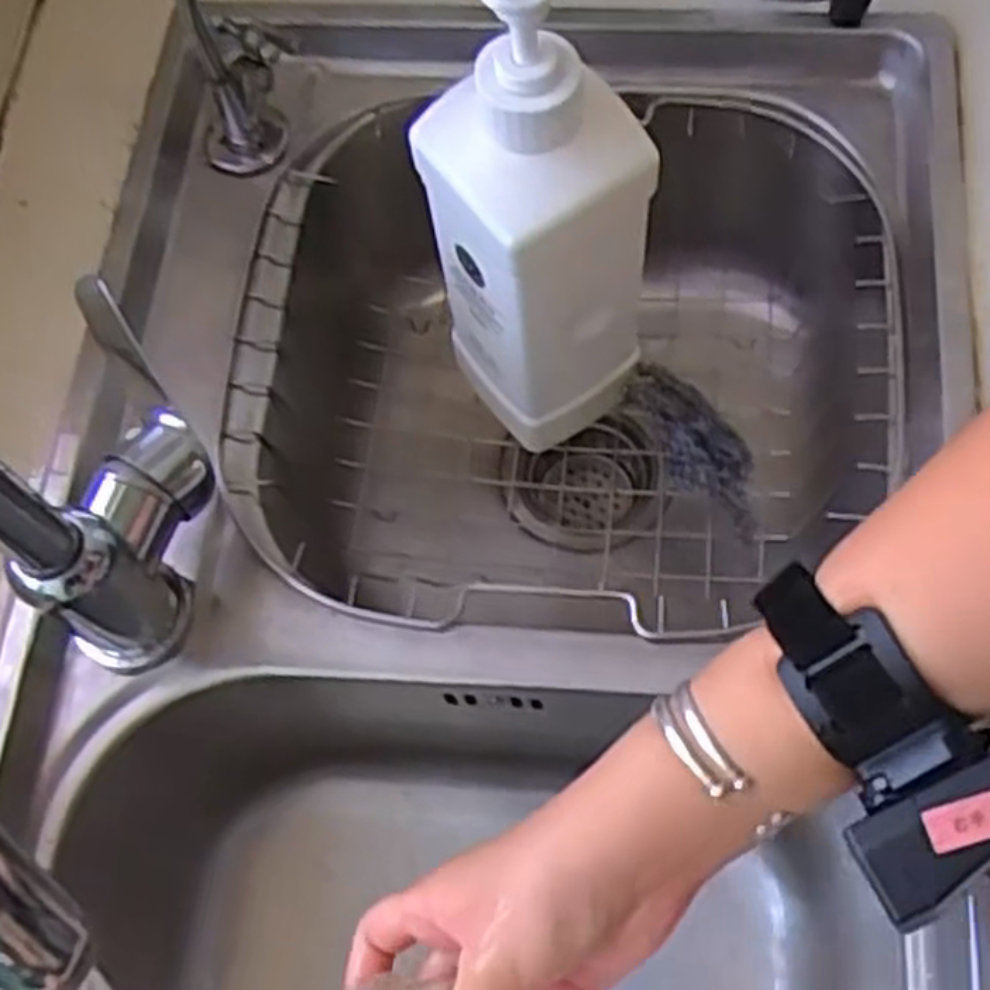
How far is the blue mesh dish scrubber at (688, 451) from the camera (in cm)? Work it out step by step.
Edges: (628, 382), (755, 521)
True size ~ 10.2 cm
Size in the image = sqrt((755 - 628)**2 + (521 - 382)**2) = 188 px
Focal length ~ 1120 px
Depth = focal length * true size / size in the image = 1120 * 10.2 / 188 = 60.8 cm
